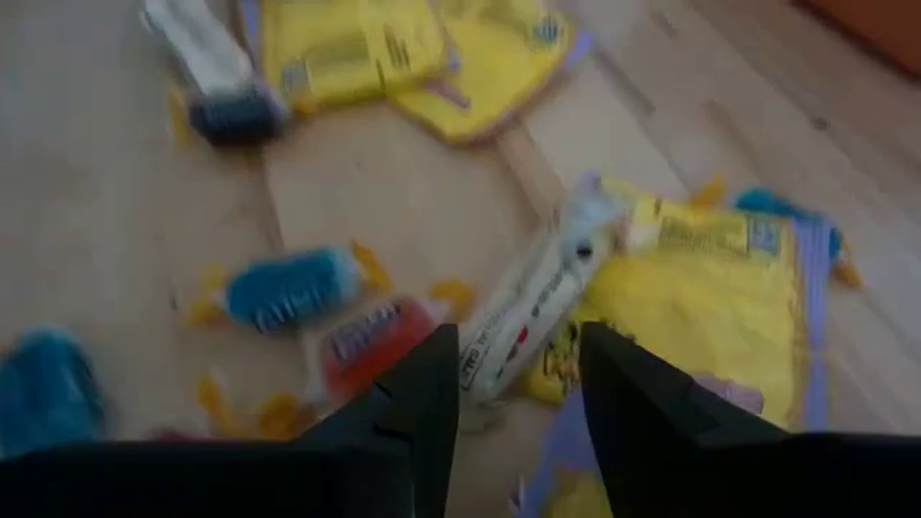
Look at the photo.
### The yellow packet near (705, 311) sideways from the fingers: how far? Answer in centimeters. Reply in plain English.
The side-to-side move that centers the gripper on the yellow packet near (705, 311) is 5.4 cm to the right.

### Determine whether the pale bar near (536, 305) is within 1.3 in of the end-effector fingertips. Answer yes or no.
Yes

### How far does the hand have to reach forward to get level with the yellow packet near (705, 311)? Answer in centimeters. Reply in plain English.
The yellow packet near (705, 311) lies ahead of the gripper tips, along the gripper axis, by 1.6 cm.

